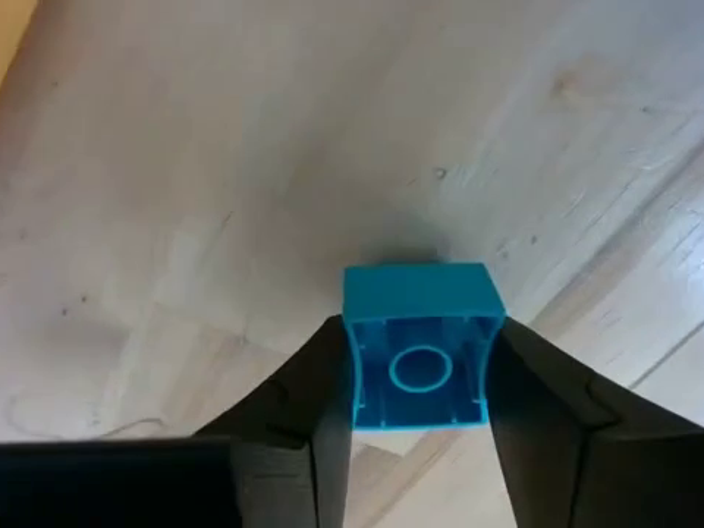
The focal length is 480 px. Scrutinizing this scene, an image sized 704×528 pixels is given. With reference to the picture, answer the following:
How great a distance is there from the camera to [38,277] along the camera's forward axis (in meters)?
0.113

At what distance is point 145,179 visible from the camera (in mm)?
102

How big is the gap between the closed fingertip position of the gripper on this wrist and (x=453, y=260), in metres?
0.021

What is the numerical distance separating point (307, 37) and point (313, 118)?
0.58 inches

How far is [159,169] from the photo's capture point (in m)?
0.101

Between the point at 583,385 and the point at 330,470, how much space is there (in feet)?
0.135

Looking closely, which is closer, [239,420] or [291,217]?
[239,420]

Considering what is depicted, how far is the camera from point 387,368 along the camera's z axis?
0.096 meters

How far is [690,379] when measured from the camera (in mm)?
137

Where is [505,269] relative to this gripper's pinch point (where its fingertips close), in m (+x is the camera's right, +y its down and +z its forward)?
(0.020, -0.017, 0.007)

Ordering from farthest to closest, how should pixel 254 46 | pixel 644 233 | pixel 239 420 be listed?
pixel 644 233 > pixel 254 46 > pixel 239 420

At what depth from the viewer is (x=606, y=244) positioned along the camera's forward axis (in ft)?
0.370

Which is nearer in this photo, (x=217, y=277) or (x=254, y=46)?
(x=254, y=46)

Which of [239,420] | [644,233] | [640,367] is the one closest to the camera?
[239,420]

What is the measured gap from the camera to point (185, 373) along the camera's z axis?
0.129 m

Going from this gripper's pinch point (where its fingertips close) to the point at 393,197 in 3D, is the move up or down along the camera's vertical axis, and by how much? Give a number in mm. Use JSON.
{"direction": "up", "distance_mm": 33}

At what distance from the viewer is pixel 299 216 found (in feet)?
0.351

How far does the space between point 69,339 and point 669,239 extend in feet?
0.493

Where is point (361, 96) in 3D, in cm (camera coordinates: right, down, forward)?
(0.2, -3.3, 9.4)

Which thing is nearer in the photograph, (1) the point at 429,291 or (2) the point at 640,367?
(1) the point at 429,291

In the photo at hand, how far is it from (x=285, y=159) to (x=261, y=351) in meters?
0.052

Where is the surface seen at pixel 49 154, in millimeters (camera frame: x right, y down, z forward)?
(-60, -22, 99)

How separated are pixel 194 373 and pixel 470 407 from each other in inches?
2.87

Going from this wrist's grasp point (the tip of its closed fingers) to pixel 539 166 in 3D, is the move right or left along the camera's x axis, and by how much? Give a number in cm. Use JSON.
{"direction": "right", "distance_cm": 2.4}

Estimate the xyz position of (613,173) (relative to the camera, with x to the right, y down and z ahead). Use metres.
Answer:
(0.059, -0.020, 0.103)

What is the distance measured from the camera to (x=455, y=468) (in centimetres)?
15.3

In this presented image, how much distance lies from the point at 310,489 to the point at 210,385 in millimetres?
75
